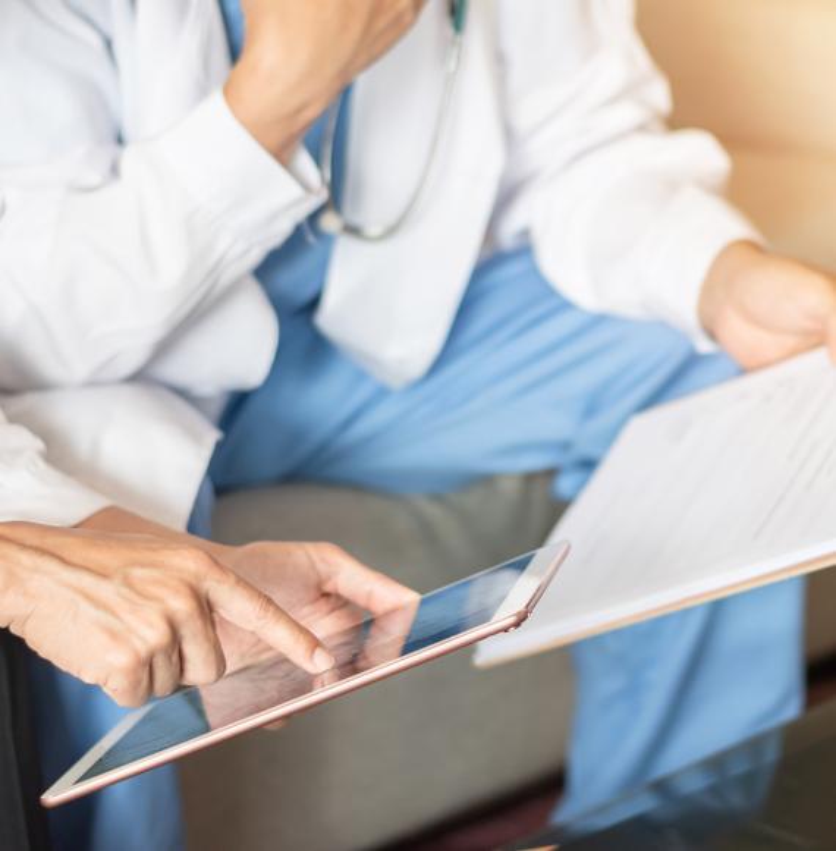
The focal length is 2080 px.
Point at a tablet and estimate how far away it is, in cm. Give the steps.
Location: (301, 688)
Edges: (41, 798), (565, 556)
Apparent size = sqrt((565 - 41)^2 + (798 - 556)^2) = 577 px
Physical size: about 24.1 cm
Depth = focal length * physical size / apparent size = 2080 * 24.1 / 577 = 86.9 cm
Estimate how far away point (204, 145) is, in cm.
107.6
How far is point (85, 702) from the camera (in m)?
1.028
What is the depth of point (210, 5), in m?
1.167
